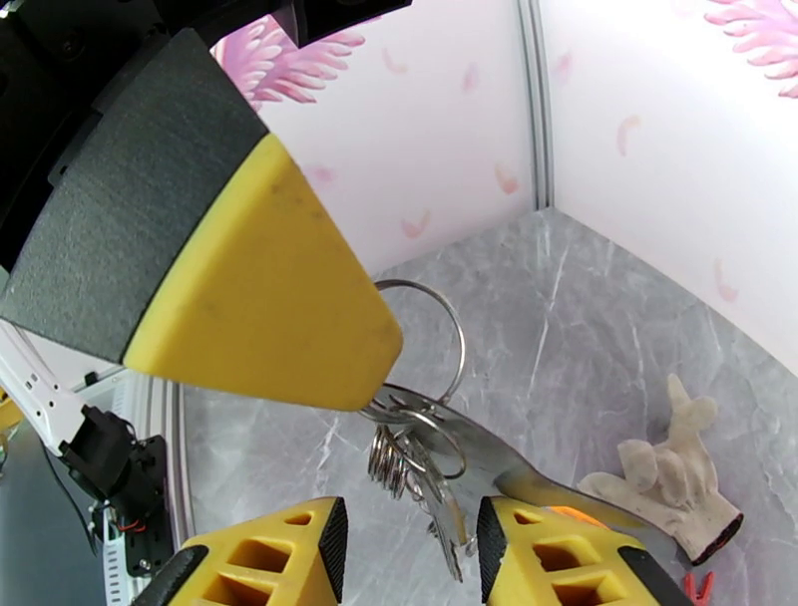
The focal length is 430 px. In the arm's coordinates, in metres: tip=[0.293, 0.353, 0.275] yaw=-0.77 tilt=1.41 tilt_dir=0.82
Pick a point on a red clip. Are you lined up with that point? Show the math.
Red clip: pixel (699, 598)
Spot straight below the gripper: (419, 514)
Gap right in the picture: about 0.205 m
Gap up in the picture: about -0.024 m
Picture right, in the arm's axes = (cos(yaw), sin(yaw)) = (cos(-0.77), sin(-0.77)) = (0.718, -0.696)
Picture up, in the arm's axes = (-sin(yaw), cos(yaw)) = (0.696, 0.718)
Move = gap right * picture right + gap up * picture up = 0.205 * (0.718, -0.696) + (-0.024) * (0.696, 0.718) = (0.130, -0.160) m
New position = tip + move = (0.293, 0.353) + (0.130, -0.160) = (0.423, 0.193) m
Distance to move = sqrt(0.130^2 + (-0.160)^2) = 0.206 m
Lined up (within 0.02 m)? 0.206 >= 0.02, so no
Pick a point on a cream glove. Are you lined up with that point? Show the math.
Cream glove: pixel (668, 482)
Spot straight below the gripper: (419, 514)
Gap right in the picture: about 0.192 m
Gap up in the picture: about 0.093 m
Picture right, in the arm's axes = (cos(yaw), sin(yaw)) = (cos(-0.77), sin(-0.77)) = (0.718, -0.696)
Picture up, in the arm's axes = (-sin(yaw), cos(yaw)) = (0.696, 0.718)
Move = gap right * picture right + gap up * picture up = 0.192 * (0.718, -0.696) + 0.093 * (0.696, 0.718) = (0.203, -0.067) m
New position = tip + move = (0.293, 0.353) + (0.203, -0.067) = (0.496, 0.286) m
Distance to move = sqrt(0.203^2 + (-0.067)^2) = 0.214 m
Lined up (within 0.02 m)? 0.214 >= 0.02, so no
